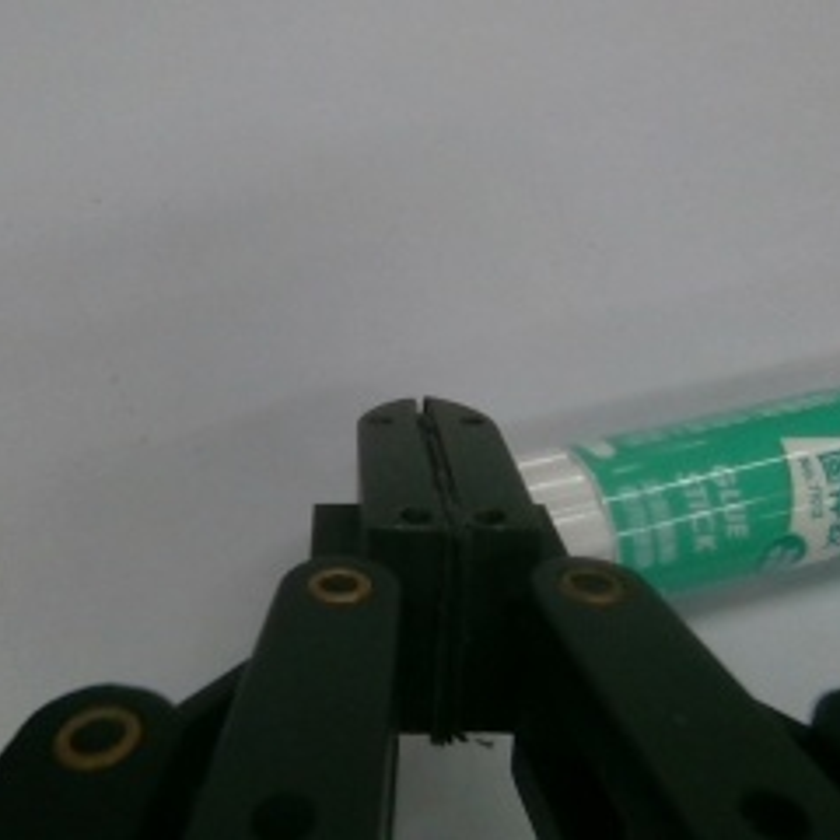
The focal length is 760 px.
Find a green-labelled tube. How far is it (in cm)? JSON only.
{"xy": [803, 491], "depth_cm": 10.5}
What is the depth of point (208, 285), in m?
0.143
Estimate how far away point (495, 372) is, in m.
0.138
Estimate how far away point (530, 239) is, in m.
0.152
